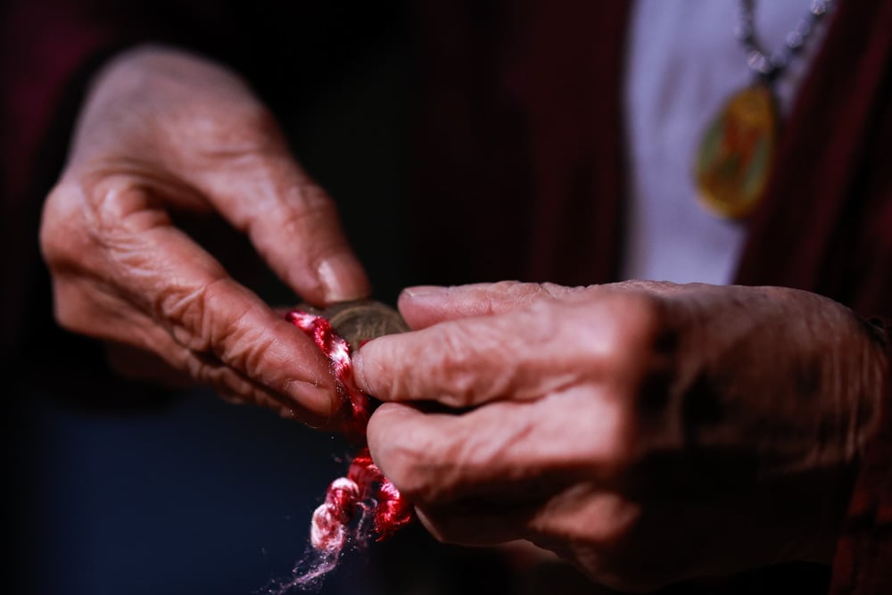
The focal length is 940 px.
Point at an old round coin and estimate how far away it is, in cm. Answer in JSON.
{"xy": [360, 319], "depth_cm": 20.7}
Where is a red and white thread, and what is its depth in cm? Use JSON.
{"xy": [362, 467], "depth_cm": 19.6}
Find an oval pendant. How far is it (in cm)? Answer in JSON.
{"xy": [739, 152], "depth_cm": 24.4}
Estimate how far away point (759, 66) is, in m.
0.241
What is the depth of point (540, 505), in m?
0.166
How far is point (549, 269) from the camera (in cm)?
27.7
